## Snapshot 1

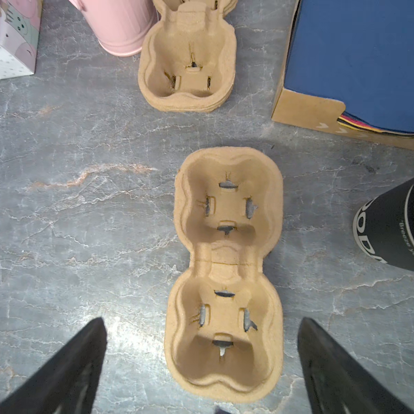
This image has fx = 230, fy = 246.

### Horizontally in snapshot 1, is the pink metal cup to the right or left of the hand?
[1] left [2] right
1

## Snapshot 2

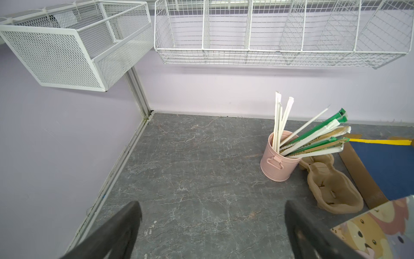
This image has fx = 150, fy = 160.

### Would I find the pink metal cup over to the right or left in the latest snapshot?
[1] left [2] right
2

